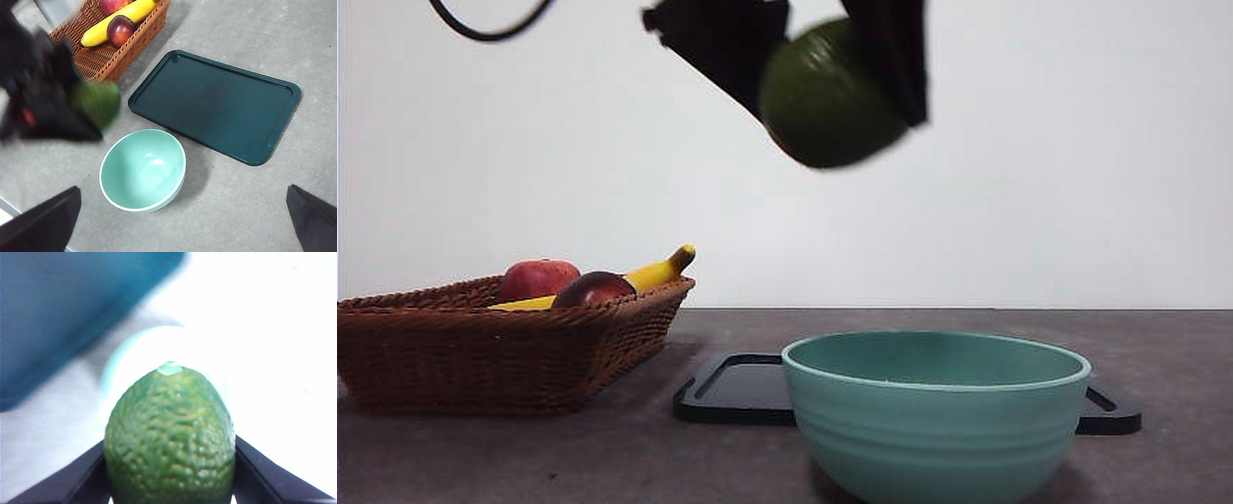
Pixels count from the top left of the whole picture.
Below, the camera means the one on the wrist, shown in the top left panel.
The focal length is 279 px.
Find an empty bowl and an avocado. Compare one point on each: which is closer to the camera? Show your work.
Empty bowl: pixel (143, 169), depth ≈ 42.6 cm
Avocado: pixel (97, 103), depth ≈ 29.5 cm
Depths: 29.5 < 42.6
Closer: avocado
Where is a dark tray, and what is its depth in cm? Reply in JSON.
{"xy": [216, 105], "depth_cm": 47.0}
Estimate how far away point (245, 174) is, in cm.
39.9
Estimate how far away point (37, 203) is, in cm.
43.8
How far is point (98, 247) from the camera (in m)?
0.38
